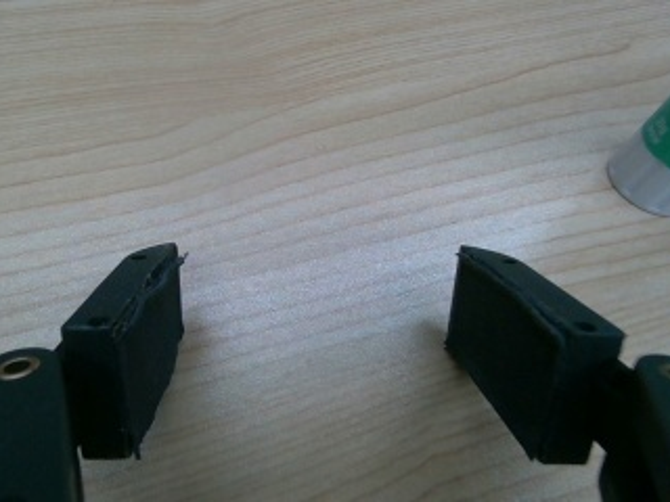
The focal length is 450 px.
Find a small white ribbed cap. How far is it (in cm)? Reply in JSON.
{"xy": [662, 191], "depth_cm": 11.9}
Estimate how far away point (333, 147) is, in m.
0.136
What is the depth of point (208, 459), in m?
0.094
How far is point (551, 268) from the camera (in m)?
0.116
